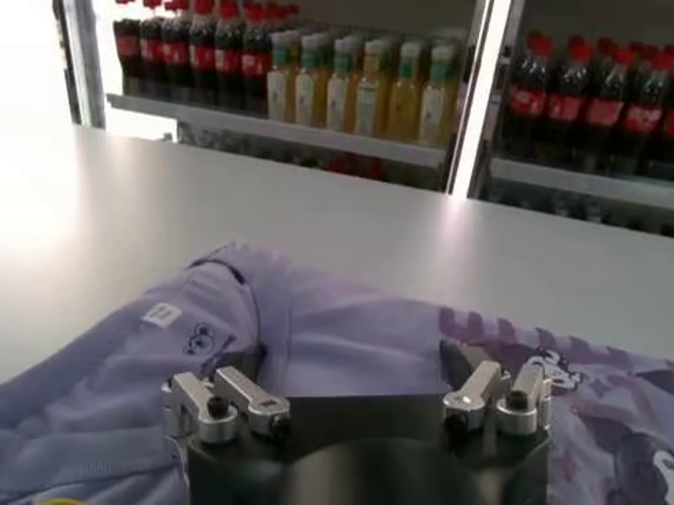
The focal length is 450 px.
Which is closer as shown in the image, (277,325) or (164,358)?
(164,358)

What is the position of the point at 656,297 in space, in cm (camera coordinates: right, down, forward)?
(24.6, 3.4, 34.0)

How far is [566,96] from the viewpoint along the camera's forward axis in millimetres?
863

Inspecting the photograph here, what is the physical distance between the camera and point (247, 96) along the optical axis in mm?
1078

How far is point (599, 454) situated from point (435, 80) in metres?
0.859

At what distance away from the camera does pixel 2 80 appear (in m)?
2.039

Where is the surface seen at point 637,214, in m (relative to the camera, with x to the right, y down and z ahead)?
(0.730, -0.091, 1.077)

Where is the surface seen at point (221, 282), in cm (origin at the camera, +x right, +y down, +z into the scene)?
(-7.1, 1.8, 27.6)

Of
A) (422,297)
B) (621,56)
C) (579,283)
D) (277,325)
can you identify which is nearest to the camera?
(277,325)

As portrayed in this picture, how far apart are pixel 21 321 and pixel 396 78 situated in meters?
0.893

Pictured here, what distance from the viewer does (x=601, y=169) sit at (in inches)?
35.46

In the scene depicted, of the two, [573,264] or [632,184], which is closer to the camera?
[573,264]

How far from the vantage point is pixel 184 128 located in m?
1.431

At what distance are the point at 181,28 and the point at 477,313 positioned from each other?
1.052m

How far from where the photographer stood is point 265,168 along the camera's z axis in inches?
20.52

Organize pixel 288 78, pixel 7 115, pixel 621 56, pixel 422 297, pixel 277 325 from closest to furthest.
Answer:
pixel 277 325, pixel 422 297, pixel 7 115, pixel 621 56, pixel 288 78

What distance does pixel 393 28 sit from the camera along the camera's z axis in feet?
4.008

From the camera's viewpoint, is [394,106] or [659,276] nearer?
[659,276]

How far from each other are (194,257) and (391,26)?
111.3 centimetres

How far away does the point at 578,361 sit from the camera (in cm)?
25.7

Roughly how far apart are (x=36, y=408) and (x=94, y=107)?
2.102 m

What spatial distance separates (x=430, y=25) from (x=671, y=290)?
1050 mm

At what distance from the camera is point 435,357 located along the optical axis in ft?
0.833
